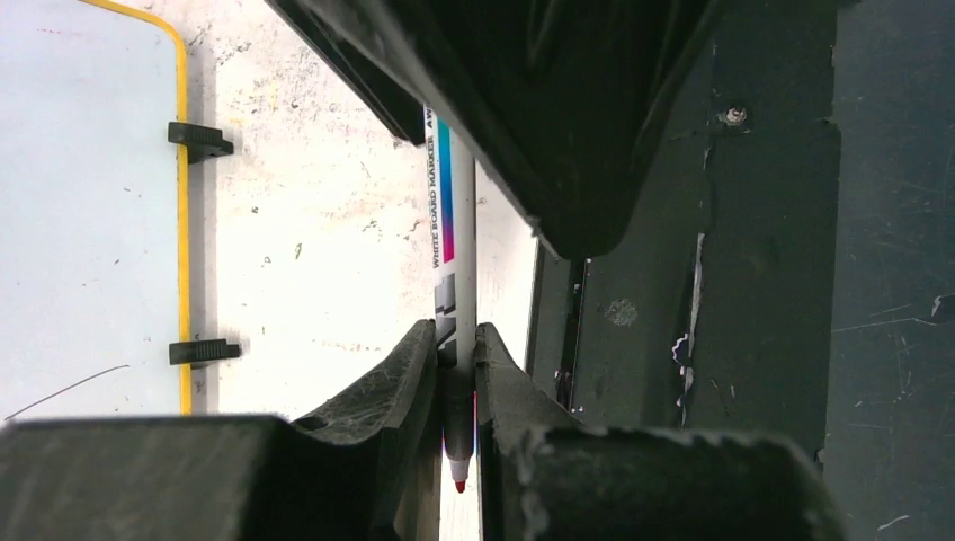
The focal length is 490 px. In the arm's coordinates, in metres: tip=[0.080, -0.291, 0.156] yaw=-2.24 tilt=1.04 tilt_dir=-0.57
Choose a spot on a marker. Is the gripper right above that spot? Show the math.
Marker: pixel (448, 154)
Going straight down, the gripper lands at: (507, 341)
Error right in the picture ≈ 0.008 m, ignoring height (the point only appears left of the landing spot because of the viewpoint)
Error up in the picture ≈ 0.035 m
Picture right, in the arm's axes = (cos(yaw), sin(yaw)) = (cos(-2.24), sin(-2.24)) = (-0.620, -0.784)
Picture up, in the arm's axes = (-sin(yaw), cos(yaw)) = (0.784, -0.620)
Move = error right × picture right + error up × picture up = 0.008 × (-0.620, -0.784) + 0.035 × (0.784, -0.620) = (0.022, -0.028) m
Goal = tip + move = (0.080, -0.291) + (0.022, -0.028) = (0.102, -0.319) m
Length of the move = √(0.022² + (-0.028)²) = 0.036 m
Lined up (within 0.02 m)? 0.036 ≥ 0.02, so no
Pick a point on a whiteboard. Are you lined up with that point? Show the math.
Whiteboard: pixel (90, 303)
Going straight down, the gripper lands at: (507, 341)
Error right in the picture ≈ -0.233 m
Error up in the picture ≈ 0.017 m
Picture right, in the arm's axes = (cos(yaw), sin(yaw)) = (cos(-2.24), sin(-2.24)) = (-0.620, -0.784)
Picture up, in the arm's axes = (-sin(yaw), cos(yaw)) = (0.784, -0.620)
Move = error right × picture right + error up × picture up = -0.233 × (-0.620, -0.784) + 0.017 × (0.784, -0.620) = (0.158, 0.172) m
Goal = tip + move = (0.080, -0.291) + (0.158, 0.172) = (0.238, -0.119) m
Length of the move = √(0.158² + 0.172²) = 0.234 m
Lined up (within 0.02 m)? 0.234 ≥ 0.02, so no
